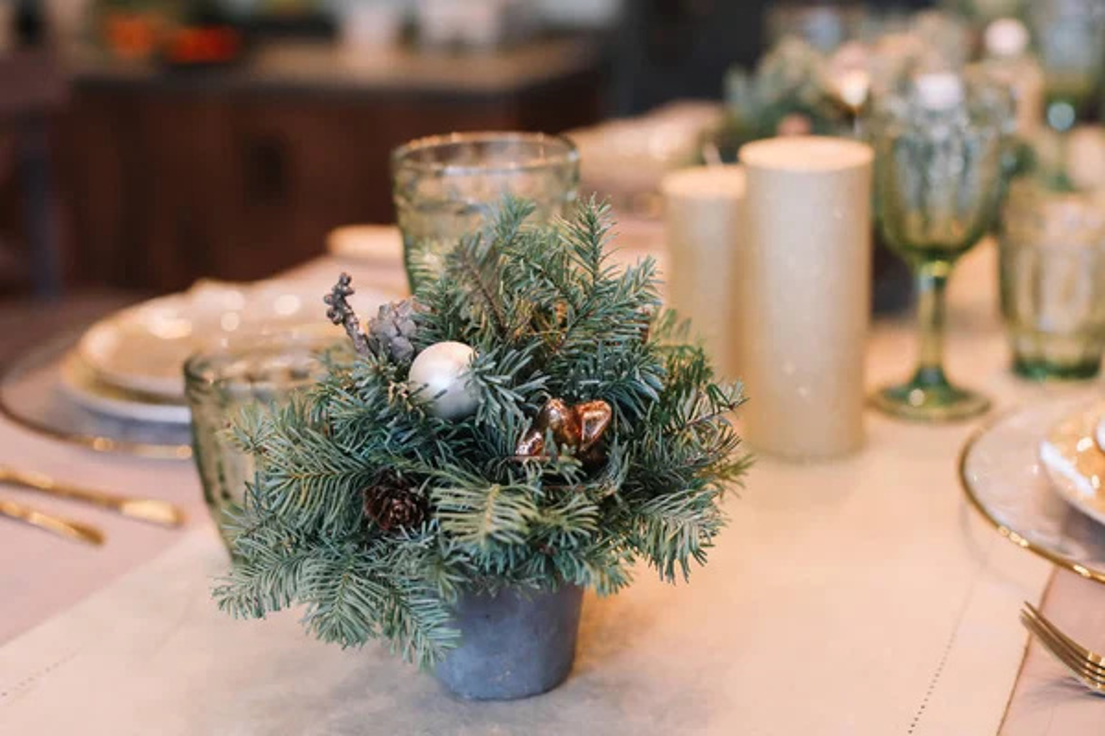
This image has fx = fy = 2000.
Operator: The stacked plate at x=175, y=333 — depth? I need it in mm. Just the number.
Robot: 1229
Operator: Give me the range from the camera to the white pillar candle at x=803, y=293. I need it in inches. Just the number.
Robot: 41.0
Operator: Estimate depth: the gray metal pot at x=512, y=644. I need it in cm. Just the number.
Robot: 81.8
